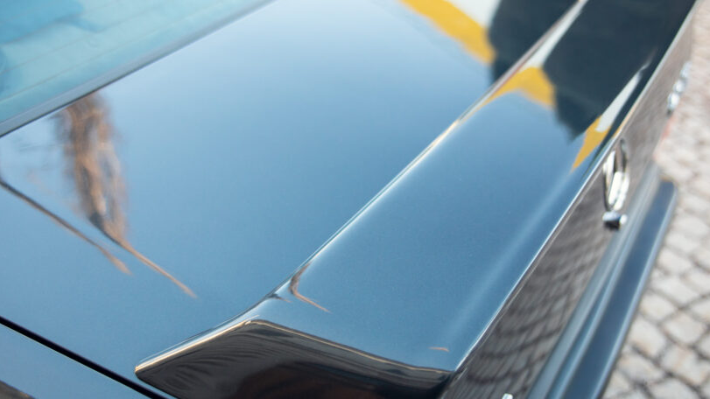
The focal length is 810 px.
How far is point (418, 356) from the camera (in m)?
0.681
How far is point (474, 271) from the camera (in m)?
0.735
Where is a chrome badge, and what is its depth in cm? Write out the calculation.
Position in the image: (615, 185)
Edge pixels: (614, 228), (618, 142)
Apparent span = √((618 - 614)² + (228 - 142)²) = 86 px
True span ≈ 10.2 cm
Depth = focal length × true span / apparent span = 810 × 10.2 / 86 = 96.1 cm
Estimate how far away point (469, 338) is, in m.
0.693
